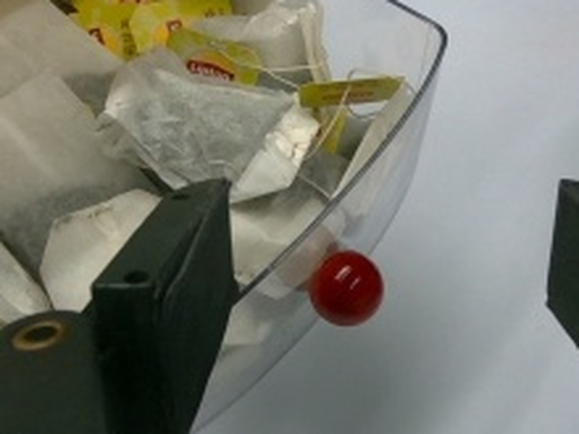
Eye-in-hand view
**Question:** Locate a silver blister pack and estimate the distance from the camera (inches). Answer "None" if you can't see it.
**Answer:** None

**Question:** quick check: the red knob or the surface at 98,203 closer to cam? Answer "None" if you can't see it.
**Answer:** The red knob.

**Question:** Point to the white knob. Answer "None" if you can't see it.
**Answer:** None

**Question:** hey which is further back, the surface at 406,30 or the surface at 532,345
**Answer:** The surface at 532,345.

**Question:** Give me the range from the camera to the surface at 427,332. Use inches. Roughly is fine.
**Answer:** 10 inches.

